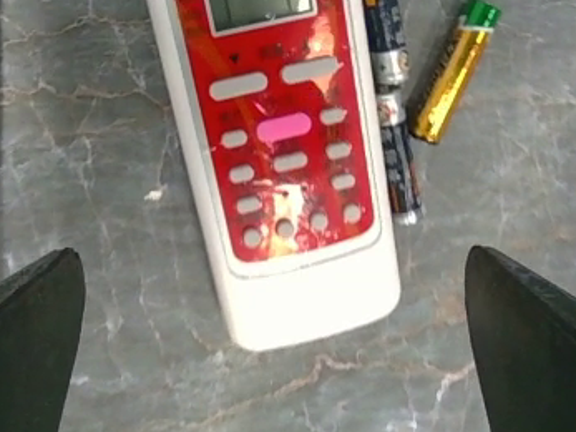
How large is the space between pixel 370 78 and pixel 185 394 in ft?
0.383

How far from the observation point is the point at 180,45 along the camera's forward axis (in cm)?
17.5

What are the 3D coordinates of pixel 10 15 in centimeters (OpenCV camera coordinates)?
(-7.1, -5.1, 18.0)

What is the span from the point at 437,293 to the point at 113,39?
0.428 ft

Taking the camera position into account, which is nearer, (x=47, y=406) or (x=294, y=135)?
(x=47, y=406)

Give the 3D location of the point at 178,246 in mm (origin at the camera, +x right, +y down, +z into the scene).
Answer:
(-32, 9, 213)

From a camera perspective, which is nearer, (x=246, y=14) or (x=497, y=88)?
(x=246, y=14)

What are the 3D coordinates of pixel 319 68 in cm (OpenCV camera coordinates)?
(0.8, -3.8, 18.4)

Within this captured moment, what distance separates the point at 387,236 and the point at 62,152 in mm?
95

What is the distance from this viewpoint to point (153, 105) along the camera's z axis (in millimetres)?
196

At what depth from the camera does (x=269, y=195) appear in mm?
195

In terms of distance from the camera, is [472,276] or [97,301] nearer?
[472,276]

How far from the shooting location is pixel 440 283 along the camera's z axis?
0.238m

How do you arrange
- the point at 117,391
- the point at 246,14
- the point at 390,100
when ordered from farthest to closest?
the point at 117,391 → the point at 390,100 → the point at 246,14

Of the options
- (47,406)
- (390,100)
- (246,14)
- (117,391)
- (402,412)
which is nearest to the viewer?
(47,406)

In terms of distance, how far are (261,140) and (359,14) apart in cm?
4.1

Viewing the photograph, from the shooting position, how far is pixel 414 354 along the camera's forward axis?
246 mm

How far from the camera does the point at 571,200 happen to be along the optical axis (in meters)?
0.237

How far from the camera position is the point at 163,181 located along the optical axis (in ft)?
0.672

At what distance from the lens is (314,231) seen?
0.201 meters

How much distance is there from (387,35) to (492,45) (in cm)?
3.8

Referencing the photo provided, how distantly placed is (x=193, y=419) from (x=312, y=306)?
0.061 metres

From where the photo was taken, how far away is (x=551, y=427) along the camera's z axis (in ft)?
0.342
